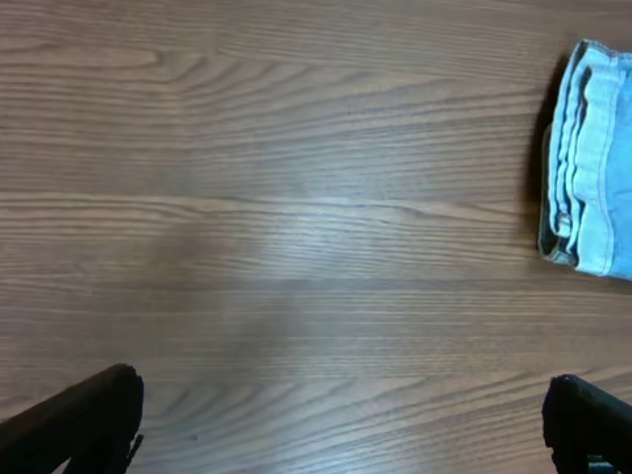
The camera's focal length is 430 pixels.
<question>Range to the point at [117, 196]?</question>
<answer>36.6 centimeters</answer>
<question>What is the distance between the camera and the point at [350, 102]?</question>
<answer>39.0 centimeters</answer>
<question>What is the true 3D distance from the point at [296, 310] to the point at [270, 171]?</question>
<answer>12.4 centimeters</answer>
